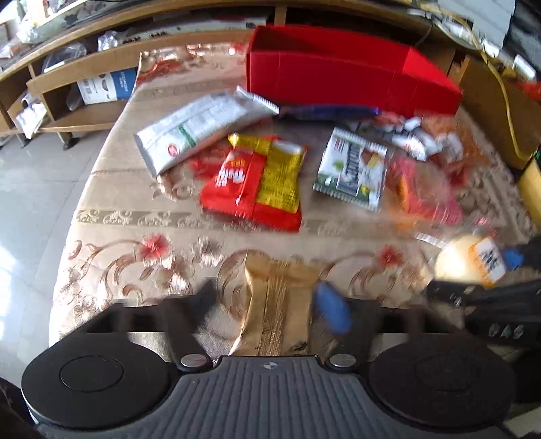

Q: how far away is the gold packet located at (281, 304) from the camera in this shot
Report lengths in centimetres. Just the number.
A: 13.8
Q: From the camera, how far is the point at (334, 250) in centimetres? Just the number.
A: 18.1
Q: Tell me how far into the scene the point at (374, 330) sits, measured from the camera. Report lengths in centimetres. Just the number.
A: 7.5
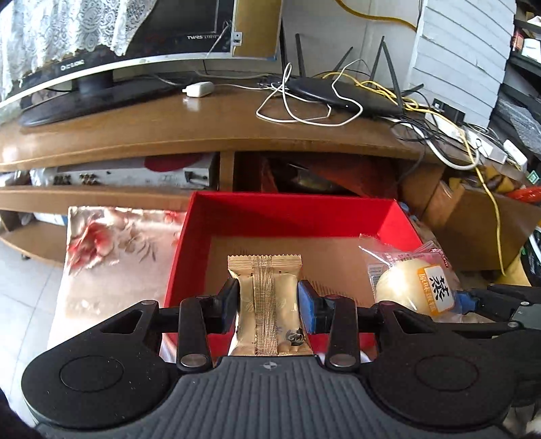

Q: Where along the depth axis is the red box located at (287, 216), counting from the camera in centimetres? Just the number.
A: 33.5
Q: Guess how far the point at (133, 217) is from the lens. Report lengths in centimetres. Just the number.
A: 33.4
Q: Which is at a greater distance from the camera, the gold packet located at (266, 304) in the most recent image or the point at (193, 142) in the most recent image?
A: point at (193, 142) in the most recent image
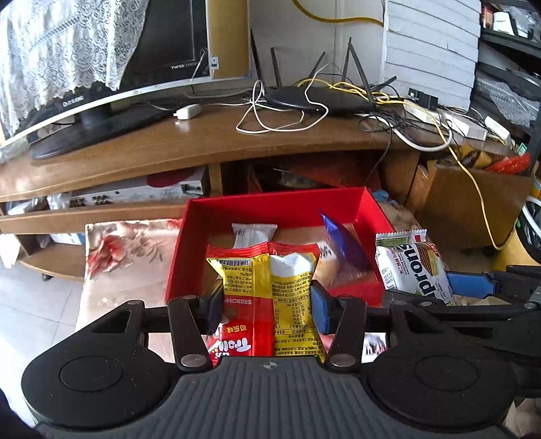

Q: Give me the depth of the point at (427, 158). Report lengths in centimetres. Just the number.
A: 47.4
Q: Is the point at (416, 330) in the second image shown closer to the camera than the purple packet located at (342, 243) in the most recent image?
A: Yep.
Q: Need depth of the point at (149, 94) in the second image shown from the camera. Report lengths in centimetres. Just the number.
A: 40.8
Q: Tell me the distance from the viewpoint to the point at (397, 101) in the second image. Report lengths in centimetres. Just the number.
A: 44.5
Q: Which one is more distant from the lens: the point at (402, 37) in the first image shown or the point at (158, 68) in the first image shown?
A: point at (402, 37) in the first image shown
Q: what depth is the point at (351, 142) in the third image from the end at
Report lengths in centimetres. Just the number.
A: 22.5
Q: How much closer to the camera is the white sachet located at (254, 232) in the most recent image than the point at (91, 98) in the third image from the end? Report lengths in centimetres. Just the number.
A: 17.0
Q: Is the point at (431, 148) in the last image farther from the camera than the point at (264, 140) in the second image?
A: Yep.
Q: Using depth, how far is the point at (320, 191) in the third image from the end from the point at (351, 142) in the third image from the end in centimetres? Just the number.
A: 6.4
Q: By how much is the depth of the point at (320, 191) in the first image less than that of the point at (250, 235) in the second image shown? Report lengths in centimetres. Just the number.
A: 13.9
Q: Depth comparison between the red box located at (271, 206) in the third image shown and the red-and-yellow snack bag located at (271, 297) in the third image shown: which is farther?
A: red box
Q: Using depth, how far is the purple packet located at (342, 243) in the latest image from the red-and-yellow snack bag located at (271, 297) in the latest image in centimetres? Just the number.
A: 20.5
